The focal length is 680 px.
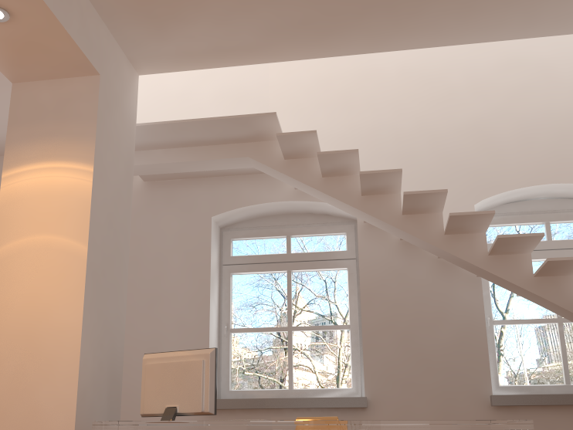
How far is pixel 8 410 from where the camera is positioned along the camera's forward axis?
389 centimetres

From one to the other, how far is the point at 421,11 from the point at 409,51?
1831mm

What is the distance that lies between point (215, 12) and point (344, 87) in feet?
6.84

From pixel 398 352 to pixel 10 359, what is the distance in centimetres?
303

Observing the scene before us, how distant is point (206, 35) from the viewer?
484 centimetres

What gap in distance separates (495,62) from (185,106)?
113 inches

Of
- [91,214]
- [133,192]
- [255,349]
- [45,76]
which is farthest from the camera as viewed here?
[255,349]

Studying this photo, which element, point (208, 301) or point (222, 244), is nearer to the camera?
point (208, 301)

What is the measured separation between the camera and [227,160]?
5653mm

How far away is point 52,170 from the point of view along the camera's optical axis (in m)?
4.36

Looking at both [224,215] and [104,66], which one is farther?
[224,215]

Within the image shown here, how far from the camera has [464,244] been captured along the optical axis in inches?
201

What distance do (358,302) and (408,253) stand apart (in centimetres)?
66

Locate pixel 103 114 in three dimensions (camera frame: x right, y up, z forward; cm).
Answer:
(-122, 67, 456)

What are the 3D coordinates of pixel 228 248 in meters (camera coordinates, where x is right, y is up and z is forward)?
(-0.55, -0.32, 6.42)

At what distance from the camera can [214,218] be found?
20.5 ft

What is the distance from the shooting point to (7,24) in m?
3.99

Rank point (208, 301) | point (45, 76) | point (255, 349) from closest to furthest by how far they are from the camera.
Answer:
point (45, 76) < point (208, 301) < point (255, 349)

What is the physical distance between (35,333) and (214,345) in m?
2.19

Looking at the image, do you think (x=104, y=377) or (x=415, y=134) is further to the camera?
(x=415, y=134)

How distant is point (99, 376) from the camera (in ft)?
13.8

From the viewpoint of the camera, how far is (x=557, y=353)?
24.3 feet

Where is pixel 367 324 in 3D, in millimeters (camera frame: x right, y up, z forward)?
(676, -912, 5685)
